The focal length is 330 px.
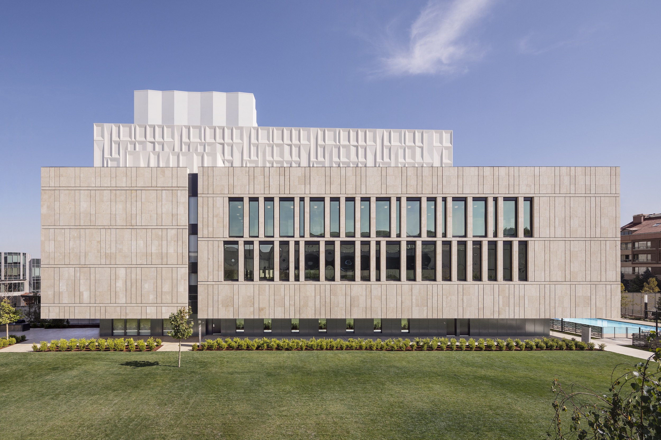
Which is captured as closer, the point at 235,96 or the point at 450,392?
the point at 450,392

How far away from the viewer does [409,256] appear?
27719mm

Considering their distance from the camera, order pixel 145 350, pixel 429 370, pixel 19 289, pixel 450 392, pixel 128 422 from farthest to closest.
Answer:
pixel 19 289 → pixel 145 350 → pixel 429 370 → pixel 450 392 → pixel 128 422

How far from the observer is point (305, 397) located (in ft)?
53.4

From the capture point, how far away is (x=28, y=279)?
2992 inches

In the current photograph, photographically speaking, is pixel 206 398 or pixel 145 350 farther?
pixel 145 350

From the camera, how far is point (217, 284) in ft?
88.2

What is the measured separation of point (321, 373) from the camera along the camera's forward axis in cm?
1952

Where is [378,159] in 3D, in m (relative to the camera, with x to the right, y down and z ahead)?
(6.68, -8.38, 45.16)

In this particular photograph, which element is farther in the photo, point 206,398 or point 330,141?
point 330,141

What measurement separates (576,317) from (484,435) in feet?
63.9

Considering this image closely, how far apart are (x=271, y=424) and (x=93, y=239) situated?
2259 centimetres

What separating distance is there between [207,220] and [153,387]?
1314 centimetres

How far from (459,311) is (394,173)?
12.7 m

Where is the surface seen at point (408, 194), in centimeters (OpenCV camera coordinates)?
(656, -218, 2748)

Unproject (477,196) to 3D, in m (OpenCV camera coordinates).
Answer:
(12.46, -1.97, 27.58)

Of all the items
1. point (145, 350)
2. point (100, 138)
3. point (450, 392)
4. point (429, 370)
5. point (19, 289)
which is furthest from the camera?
point (19, 289)

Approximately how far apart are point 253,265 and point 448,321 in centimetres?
1768

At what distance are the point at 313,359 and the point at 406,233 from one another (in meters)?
12.5

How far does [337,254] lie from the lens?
89.6ft

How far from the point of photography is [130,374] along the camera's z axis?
19.1 m

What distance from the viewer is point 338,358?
2225cm

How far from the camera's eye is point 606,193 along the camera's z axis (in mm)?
27188
